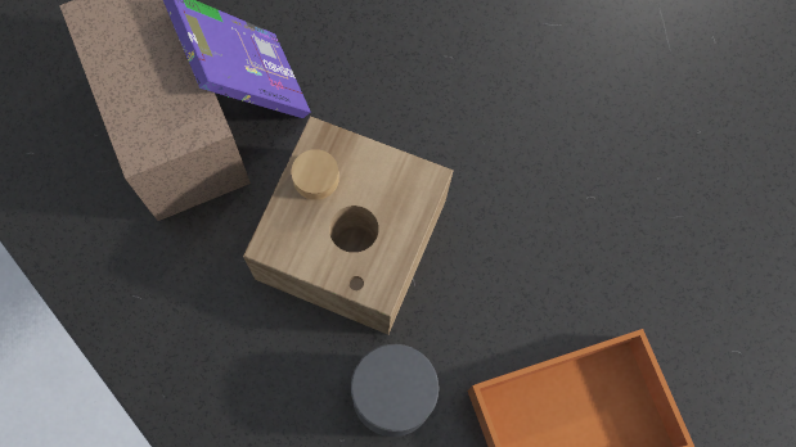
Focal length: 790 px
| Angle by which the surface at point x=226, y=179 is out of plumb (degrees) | 0° |
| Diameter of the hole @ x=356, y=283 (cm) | 0.8 centimetres |
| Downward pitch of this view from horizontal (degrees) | 70° |
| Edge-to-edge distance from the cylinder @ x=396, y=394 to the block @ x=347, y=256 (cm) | 1.2 centimetres |
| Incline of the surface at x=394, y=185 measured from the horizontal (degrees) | 0° |
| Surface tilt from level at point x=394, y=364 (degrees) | 0° |
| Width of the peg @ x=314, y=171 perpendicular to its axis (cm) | 2.4 centimetres |
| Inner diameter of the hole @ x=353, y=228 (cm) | 2.5 centimetres |
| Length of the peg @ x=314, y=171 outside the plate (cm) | 0.9 centimetres |
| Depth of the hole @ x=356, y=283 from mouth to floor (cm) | 0.4 centimetres |
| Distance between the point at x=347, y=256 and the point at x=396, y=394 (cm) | 7.3 centimetres |
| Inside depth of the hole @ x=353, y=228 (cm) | 3.7 centimetres |
